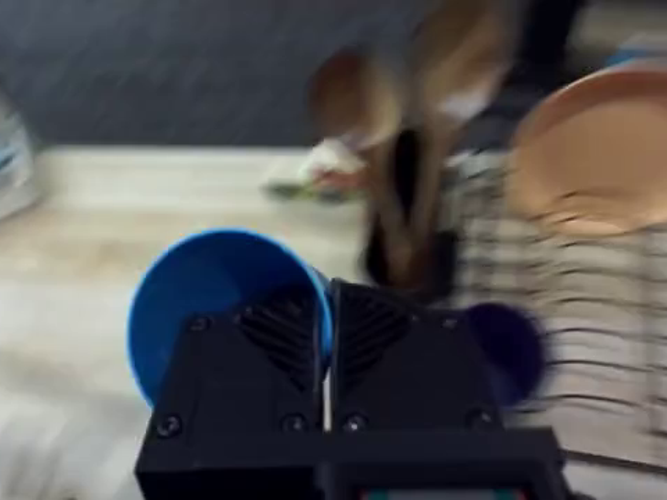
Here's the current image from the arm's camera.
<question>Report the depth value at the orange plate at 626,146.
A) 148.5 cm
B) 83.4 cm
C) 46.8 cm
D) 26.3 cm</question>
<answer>C)</answer>
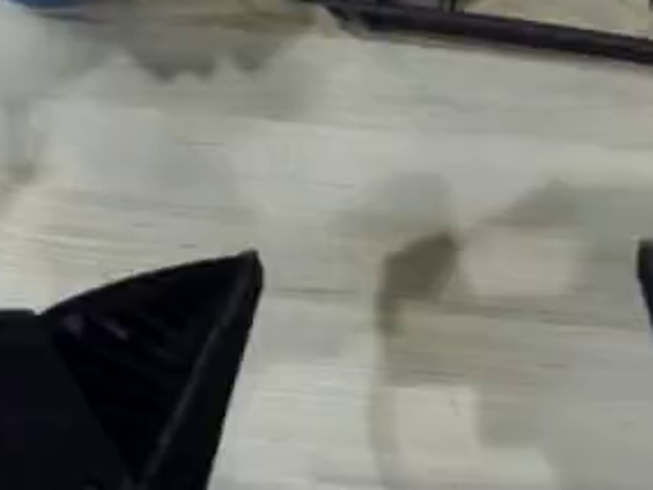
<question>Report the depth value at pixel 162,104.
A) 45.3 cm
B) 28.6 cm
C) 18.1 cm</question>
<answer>A)</answer>
